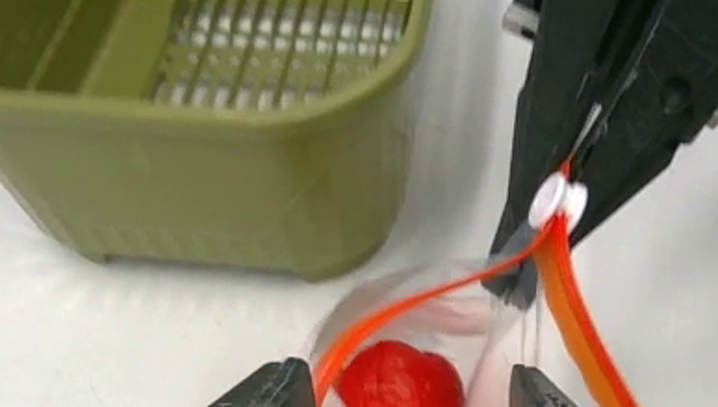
**How far from the camera would you say pixel column 598, row 30 is?**
208 mm

**whats closer to the camera pixel column 258, row 54 or pixel column 694, row 23**
Pixel column 694, row 23

**Depth estimate for pixel column 488, row 131, please.**
569 mm

**What depth does the camera see pixel column 368, row 142 at?**
405 mm

**From the camera, how far is pixel column 679, row 62?**
201 mm

**From where this photo was taken, how far away is pixel column 371, row 248?**
499 mm

**Distance, pixel column 258, row 54 to pixel column 371, row 248?**
192 mm

